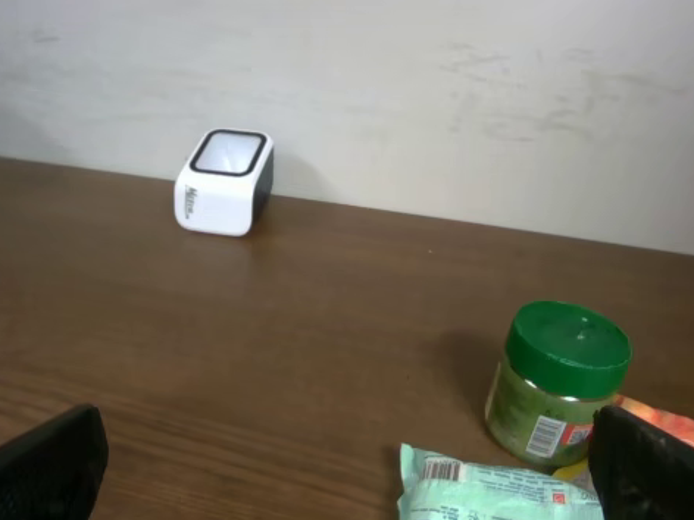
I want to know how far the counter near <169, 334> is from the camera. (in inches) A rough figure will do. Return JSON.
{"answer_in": 15}
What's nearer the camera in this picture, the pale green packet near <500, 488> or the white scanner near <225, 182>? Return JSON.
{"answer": "pale green packet"}
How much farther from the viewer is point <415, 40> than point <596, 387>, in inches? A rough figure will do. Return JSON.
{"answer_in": 11}
